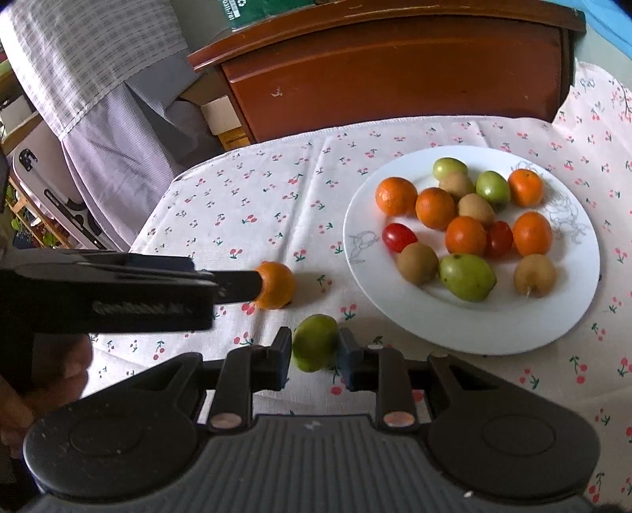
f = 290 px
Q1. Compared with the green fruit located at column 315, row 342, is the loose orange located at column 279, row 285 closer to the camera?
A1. Nope.

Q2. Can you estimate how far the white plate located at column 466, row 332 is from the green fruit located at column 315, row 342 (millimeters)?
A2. My estimate is 88 mm.

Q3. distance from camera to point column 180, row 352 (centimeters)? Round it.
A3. Approximately 21 cm.

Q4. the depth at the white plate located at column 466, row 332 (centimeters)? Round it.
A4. Roughly 15 cm from the viewpoint.

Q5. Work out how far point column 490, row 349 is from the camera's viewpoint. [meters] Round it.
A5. The depth is 0.14 m.

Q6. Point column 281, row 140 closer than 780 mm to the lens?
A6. Yep.

